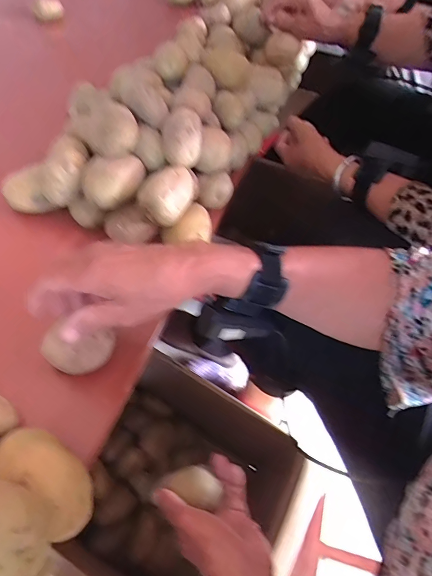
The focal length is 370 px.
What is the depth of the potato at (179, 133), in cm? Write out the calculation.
Opposite edges: (182, 106), (182, 166)
Actual size ≈ 7.2 cm
Size in pixels = 166 − 106 = 60 px
Depth = focal length × actual size / size in pixels = 370 × 7.2 / 60 = 44.4 cm
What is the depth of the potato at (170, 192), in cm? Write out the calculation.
Opposite edges: (189, 169), (151, 219)
Actual size ≈ 7.5 cm
Size in pixels = √((189 − 151)² + (219 − 169)²) = 63 px
Depth = focal length × actual size / size in pixels = 370 × 7.5 / 63 = 44.0 cm
